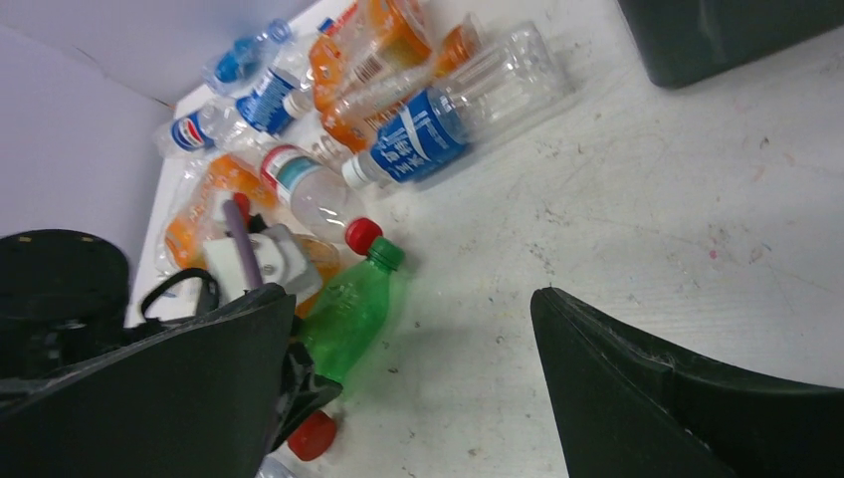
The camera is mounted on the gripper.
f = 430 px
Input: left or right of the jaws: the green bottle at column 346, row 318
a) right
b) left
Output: b)
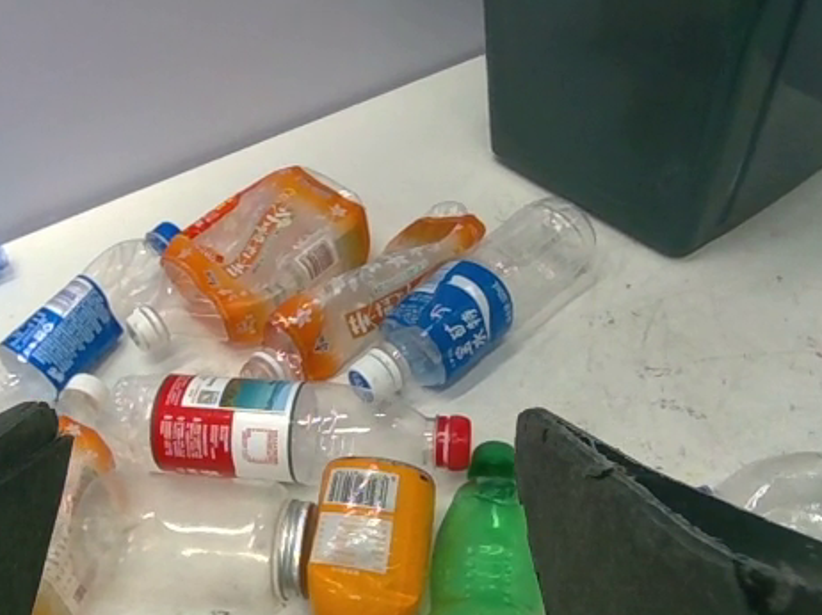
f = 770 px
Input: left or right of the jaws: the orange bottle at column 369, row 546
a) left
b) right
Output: b)
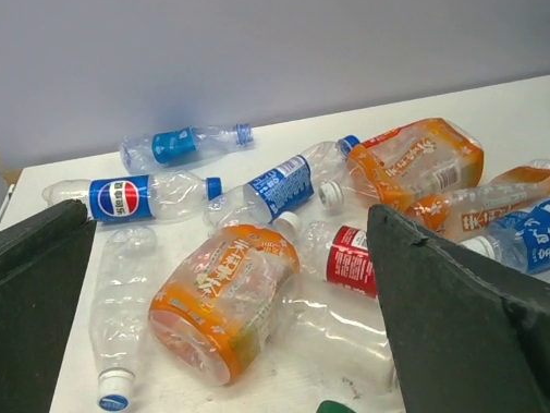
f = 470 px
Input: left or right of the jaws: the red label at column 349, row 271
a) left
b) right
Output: b)
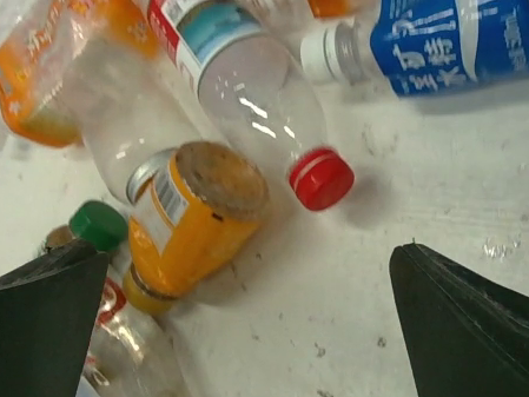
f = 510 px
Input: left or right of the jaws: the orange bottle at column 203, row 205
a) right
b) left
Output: b)
